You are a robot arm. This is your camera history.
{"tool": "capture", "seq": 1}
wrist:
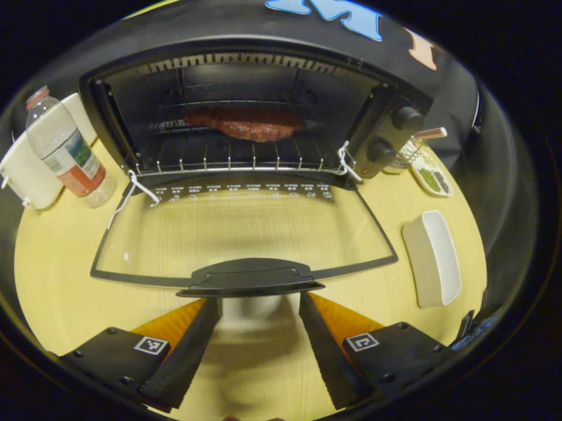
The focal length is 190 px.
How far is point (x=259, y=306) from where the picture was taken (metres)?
0.155
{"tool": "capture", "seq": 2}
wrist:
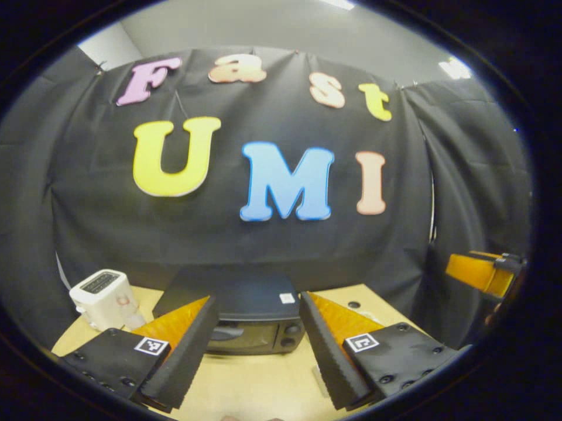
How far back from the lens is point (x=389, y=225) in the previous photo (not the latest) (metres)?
0.238
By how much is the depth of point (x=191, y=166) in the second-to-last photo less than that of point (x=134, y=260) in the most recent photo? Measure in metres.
0.401
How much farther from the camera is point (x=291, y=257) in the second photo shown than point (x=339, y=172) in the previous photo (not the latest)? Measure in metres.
0.533
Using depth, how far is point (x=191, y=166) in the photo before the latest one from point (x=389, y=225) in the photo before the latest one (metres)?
0.272
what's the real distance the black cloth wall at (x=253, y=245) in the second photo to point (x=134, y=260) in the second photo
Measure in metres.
0.528
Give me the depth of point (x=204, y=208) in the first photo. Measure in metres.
0.196
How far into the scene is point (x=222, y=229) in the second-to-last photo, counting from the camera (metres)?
0.187
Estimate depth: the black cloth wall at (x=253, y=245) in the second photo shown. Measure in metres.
0.705
